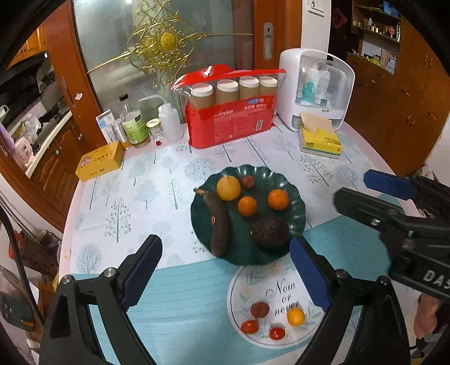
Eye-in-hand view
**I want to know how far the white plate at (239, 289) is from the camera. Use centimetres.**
Around 27.7 cm.

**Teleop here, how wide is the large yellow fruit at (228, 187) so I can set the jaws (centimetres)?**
Around 5.2 cm.

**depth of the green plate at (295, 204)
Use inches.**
Around 14.1 in.

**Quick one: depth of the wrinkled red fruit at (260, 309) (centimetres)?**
Around 23.0 cm.

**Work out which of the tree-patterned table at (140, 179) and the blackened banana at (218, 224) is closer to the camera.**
The blackened banana.

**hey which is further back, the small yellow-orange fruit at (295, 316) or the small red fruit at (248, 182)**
The small red fruit.

